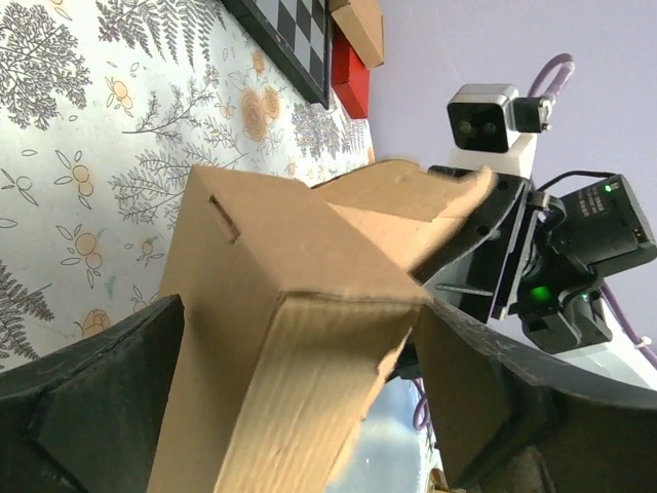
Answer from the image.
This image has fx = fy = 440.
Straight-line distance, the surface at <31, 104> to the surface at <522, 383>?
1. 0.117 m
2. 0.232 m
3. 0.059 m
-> 2
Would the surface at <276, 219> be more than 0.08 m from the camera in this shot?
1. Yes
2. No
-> 1
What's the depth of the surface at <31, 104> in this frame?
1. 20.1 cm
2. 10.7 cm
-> 1
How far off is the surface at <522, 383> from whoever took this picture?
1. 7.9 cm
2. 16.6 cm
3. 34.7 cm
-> 1
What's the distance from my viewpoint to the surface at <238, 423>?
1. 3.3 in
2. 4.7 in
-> 2
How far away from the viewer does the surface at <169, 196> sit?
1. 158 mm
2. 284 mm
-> 2
